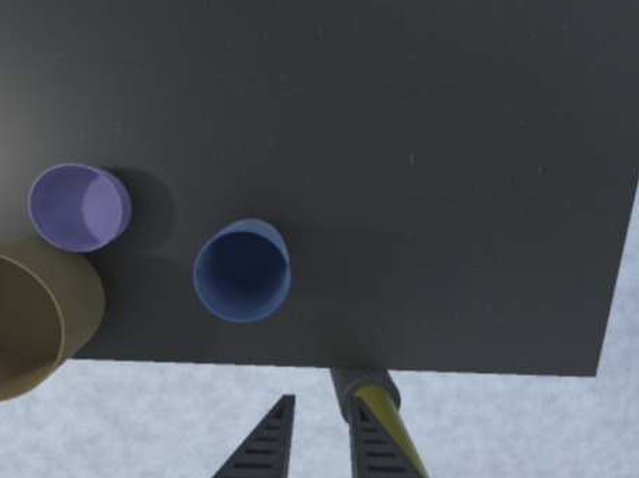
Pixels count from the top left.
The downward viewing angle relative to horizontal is 80 degrees.
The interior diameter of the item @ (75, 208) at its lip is 98 millimeters.
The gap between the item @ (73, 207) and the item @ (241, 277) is 110 millimeters.
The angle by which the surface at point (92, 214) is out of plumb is 90 degrees.
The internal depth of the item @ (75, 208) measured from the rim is 36 millimeters.
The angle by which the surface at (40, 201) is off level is 85 degrees.
